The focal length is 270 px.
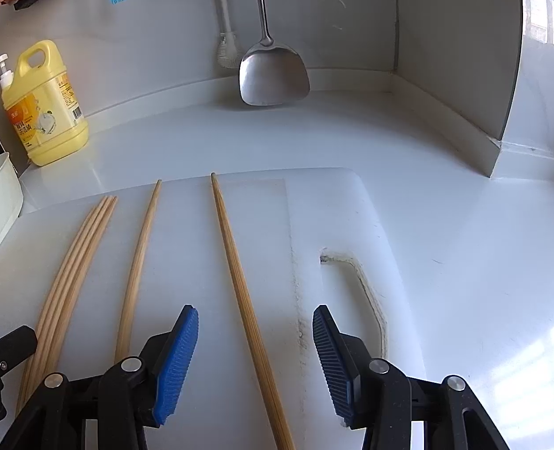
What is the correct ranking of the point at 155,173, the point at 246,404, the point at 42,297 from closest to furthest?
the point at 246,404 < the point at 42,297 < the point at 155,173

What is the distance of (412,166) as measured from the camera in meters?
0.242

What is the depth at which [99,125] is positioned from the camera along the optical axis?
0.406 meters

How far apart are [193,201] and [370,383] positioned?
17.5cm

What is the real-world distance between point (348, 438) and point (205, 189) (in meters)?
0.193

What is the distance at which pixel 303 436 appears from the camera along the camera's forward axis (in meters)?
0.088

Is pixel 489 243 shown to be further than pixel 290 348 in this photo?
Yes

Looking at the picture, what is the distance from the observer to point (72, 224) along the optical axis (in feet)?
0.654

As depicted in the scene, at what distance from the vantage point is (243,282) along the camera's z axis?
0.145 m

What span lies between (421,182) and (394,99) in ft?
0.805

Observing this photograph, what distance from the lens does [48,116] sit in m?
0.302

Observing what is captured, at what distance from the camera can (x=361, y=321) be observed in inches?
5.03

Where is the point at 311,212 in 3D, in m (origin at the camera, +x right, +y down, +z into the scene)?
(0.023, -0.009, 0.184)

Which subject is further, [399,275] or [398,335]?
[399,275]

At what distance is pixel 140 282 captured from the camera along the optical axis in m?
0.149

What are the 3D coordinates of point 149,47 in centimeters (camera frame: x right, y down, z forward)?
(-20.0, -30.1, 34.3)

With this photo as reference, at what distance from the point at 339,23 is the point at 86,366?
51.9 cm

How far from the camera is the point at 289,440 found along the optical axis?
0.284ft

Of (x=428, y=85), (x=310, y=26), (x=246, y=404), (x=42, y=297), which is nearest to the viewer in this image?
(x=246, y=404)

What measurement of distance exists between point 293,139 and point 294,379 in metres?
0.238

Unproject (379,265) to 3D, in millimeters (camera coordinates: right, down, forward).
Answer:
(60, 22, 151)

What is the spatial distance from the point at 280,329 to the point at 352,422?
2.69 inches

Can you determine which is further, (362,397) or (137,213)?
(137,213)
